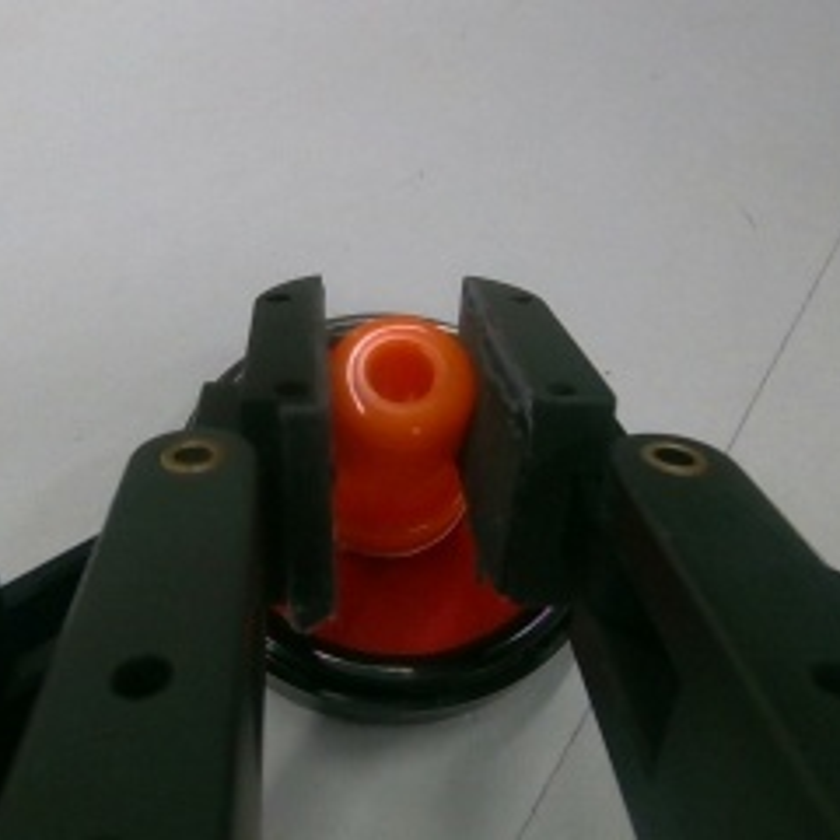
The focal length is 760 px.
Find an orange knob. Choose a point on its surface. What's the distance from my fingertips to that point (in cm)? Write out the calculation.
Where the fingertips would meet: pixel (372, 387), depth ≈ 10.8 cm
Orange knob: pixel (397, 362), depth ≈ 9.7 cm
Forward = object depth − fingertip depth = 9.7 − 10.8 = -1.1 cm
Right of the fingertips ≈ 0.3 cm
Down from the fingertips ≈ -0.3 cm
Total distance = √(forward² + right² + down²) = √((-1.1)² + 0.3² + (-0.3)²) = 1.2 cm
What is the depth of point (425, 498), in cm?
10.0
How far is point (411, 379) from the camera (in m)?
0.098
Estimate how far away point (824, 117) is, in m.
0.196
